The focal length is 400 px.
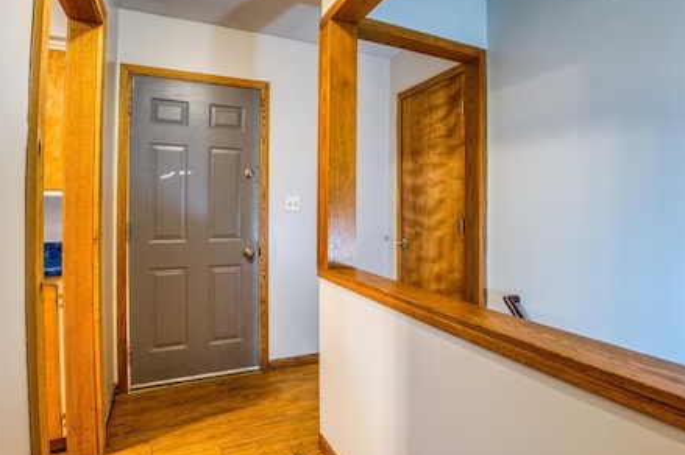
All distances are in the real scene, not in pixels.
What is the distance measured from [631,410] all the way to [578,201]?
53.8 inches

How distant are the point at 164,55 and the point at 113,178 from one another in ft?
2.88

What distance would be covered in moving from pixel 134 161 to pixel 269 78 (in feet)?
3.50

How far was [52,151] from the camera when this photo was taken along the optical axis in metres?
2.69

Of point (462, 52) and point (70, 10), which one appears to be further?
point (462, 52)

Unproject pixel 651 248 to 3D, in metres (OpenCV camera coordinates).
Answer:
(1.26, 0.08, 1.50)

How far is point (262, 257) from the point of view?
305 centimetres

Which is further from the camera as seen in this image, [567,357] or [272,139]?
[272,139]

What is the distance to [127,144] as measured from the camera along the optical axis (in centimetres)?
272

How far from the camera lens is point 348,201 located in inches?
76.6

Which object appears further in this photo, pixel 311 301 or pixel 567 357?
pixel 311 301

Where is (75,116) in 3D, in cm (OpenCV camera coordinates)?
(-117, -50, 193)

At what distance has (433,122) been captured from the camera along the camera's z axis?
2792 mm

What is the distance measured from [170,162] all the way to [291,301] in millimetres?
1292

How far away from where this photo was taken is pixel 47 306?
2031 mm

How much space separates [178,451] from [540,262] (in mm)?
2034

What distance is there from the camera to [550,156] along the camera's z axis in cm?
192

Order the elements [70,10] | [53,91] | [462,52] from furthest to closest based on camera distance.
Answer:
[53,91] > [462,52] > [70,10]

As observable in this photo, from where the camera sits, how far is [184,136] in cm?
284

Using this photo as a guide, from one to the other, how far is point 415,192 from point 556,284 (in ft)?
4.38

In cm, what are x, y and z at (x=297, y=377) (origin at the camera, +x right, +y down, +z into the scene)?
(-29, 105, 295)

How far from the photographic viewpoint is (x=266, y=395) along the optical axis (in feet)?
8.84

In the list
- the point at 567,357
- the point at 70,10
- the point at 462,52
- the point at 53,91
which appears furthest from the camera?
the point at 53,91
